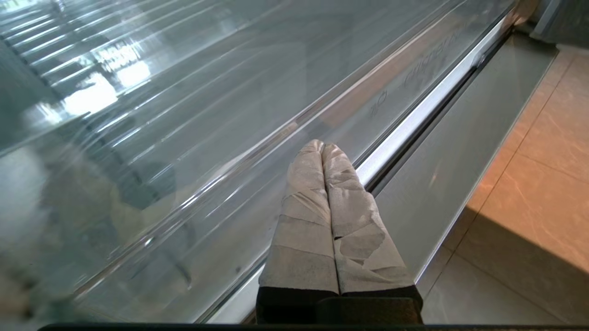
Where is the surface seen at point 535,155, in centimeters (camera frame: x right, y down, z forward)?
(96.7, -5.2, 117.8)

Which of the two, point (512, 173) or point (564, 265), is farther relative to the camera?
point (512, 173)

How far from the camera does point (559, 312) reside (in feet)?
2.723

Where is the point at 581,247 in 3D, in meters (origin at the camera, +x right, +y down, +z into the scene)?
(0.910, 0.249, 0.935)

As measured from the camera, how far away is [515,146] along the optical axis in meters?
1.217

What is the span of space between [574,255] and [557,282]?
116mm

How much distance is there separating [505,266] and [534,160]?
499 mm

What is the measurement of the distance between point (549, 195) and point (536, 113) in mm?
461

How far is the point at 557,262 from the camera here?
91.4cm

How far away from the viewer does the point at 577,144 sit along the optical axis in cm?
118.4

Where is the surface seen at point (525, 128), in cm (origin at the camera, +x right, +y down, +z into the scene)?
(99.7, -17.0, 126.9)

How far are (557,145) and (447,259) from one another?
0.724 metres

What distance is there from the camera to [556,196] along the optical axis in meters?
1.053

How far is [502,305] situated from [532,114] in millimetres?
900

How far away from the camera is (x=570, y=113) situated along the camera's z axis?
1291 millimetres

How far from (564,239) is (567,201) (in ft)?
0.535

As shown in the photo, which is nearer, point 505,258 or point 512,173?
point 505,258

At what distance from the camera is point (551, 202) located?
3.412 feet

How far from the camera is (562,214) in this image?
1.011 m

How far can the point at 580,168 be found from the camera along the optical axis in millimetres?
1113
